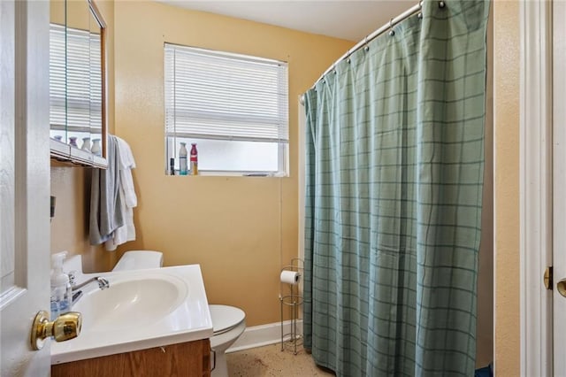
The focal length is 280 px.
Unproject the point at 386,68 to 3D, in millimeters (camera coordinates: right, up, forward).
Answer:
(472, 544, 1284)

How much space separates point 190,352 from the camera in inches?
31.6

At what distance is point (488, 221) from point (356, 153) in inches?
25.4

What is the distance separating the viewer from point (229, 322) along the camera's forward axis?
1.57m

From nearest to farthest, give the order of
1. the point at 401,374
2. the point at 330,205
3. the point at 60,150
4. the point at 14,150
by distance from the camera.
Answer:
1. the point at 14,150
2. the point at 60,150
3. the point at 401,374
4. the point at 330,205

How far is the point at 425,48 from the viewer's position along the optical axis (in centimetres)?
104

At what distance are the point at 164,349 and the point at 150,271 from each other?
644 mm

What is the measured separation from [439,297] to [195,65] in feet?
6.56

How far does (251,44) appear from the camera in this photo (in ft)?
6.87

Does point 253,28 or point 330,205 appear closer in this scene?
point 330,205

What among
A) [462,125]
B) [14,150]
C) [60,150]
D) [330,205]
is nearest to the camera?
[14,150]

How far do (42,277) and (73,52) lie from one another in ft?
2.82

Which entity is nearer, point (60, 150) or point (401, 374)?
point (60, 150)

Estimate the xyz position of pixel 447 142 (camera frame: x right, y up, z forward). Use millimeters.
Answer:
(606, 168, 1045)

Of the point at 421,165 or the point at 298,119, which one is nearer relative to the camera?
the point at 421,165

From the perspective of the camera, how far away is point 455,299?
1035 mm

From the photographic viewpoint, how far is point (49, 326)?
52 cm

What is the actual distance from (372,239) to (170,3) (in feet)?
6.47

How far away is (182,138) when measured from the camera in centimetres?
201

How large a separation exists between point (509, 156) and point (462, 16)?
1.82 ft

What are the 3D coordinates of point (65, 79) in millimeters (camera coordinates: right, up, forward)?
(-728, 366, 948)

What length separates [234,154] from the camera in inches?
84.7

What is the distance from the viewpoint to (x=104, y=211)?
134cm
